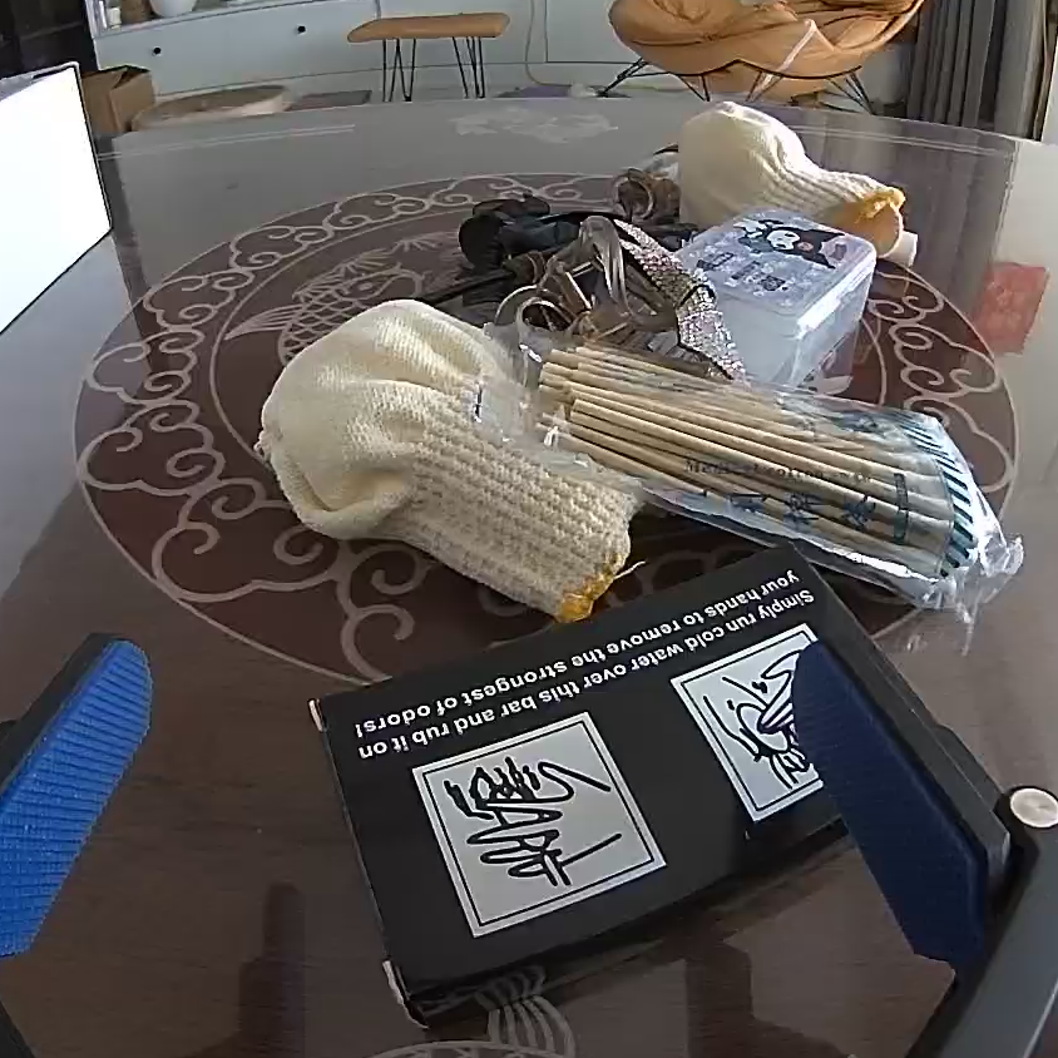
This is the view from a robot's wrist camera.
Operator: with the cream knitted glove as reference, is the black box located at (584, 792) up or down in the image
Robot: Down
Operator: Is the cream knitted glove less broad than 7.4 centimetres? Return a boolean.
Robot: True
Operator: Camera-relative depth: does the black box located at (584, 792) move closer or farther to get to the cream knitted glove?
Robot: Farther
